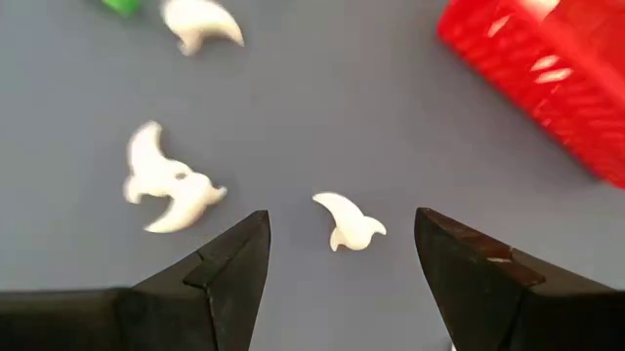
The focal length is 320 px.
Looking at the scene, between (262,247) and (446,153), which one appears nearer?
(262,247)

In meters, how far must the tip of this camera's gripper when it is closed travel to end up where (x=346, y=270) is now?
0.053

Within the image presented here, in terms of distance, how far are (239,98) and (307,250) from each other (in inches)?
3.03

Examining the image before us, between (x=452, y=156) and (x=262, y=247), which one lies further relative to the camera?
(x=452, y=156)

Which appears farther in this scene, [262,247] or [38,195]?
[38,195]

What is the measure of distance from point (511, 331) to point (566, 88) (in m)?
0.106

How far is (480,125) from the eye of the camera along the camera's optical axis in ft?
0.520

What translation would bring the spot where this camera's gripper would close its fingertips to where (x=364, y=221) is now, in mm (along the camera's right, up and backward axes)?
(14, -2, -36)

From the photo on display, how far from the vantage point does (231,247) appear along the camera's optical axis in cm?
7.7

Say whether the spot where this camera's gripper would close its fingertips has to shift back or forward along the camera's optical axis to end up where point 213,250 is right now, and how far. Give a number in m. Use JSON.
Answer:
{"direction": "back", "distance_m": 0.034}

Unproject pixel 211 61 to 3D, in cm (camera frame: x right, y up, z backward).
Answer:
(-4.5, 5.2, -14.3)

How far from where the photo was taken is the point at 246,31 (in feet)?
0.473

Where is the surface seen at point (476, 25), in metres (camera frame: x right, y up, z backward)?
(0.065, 0.059, -0.124)

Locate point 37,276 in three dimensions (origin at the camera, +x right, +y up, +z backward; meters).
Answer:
(-0.120, -0.044, -0.138)

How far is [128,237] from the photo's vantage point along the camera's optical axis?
0.466 feet

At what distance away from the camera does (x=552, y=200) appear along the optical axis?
16.5 centimetres

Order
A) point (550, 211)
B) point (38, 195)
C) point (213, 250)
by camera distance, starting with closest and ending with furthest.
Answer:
point (213, 250), point (38, 195), point (550, 211)

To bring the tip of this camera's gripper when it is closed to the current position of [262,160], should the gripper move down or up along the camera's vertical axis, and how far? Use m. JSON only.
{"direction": "up", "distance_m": 0.026}

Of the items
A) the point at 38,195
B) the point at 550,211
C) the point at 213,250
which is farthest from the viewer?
the point at 550,211

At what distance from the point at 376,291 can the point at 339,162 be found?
0.216 ft

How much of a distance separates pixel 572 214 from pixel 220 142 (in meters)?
0.184

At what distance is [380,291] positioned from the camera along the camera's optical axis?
15.6 cm

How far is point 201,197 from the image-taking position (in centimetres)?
14.0

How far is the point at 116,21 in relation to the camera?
5.43 inches

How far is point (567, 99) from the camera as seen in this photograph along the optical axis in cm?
12.7

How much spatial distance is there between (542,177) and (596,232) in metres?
0.044

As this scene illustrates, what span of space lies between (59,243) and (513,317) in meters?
0.169
